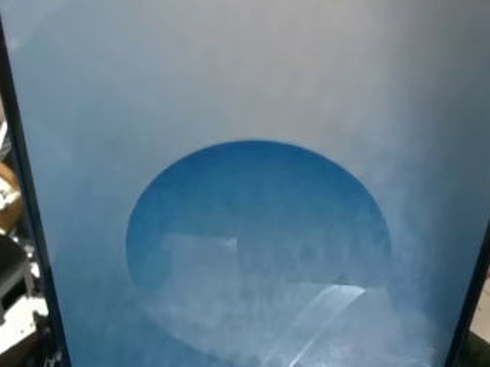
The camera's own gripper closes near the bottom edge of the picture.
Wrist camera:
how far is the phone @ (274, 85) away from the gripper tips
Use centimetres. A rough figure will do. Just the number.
6
